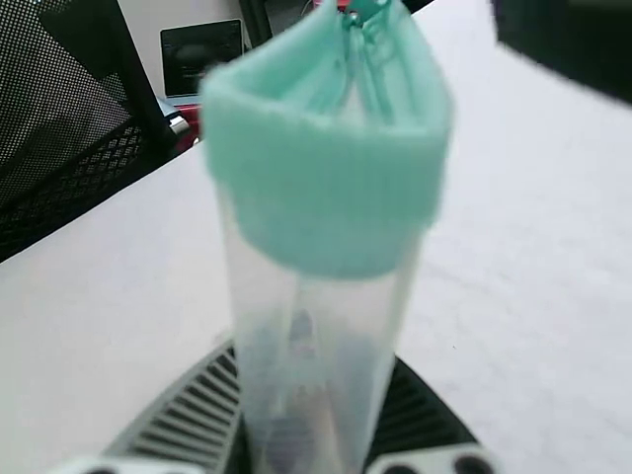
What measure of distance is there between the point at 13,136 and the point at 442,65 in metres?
0.579

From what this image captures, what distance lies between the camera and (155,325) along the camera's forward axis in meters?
0.278

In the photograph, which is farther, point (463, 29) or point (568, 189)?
point (463, 29)

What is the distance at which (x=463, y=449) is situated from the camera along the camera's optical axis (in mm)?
80

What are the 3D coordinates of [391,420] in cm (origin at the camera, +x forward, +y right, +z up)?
(8.9, 1.5, -3.6)

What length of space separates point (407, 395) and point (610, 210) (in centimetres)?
26.4

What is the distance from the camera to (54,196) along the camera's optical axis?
696 mm

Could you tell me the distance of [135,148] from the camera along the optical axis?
0.717 meters

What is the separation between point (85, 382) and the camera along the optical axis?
0.257 meters

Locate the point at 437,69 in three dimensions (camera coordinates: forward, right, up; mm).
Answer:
(439, 119, 165)

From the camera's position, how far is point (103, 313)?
0.291m

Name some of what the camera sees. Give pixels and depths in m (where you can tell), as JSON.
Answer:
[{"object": "dark screen", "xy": [199, 54]}, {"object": "pouch", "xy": [321, 227]}, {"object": "black mesh chair", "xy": [59, 129]}, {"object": "white table", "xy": [533, 248], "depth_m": 0.280}]

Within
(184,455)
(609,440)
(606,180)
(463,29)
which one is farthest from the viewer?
(463,29)

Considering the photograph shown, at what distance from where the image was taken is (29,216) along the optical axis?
26.93 inches

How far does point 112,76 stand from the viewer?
629mm

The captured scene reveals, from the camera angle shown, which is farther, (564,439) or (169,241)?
(169,241)

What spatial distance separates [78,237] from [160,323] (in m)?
0.125

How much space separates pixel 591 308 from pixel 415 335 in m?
0.097
